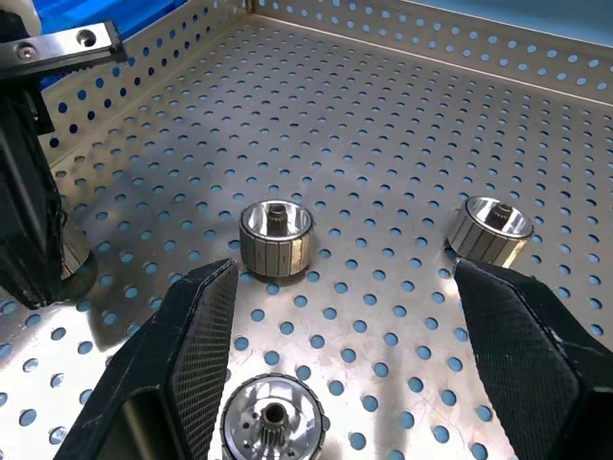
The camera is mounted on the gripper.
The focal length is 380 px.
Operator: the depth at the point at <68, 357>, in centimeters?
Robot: 16.1
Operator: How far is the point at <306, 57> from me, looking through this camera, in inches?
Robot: 12.9
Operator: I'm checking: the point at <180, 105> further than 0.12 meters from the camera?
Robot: yep
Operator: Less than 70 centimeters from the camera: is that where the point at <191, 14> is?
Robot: yep
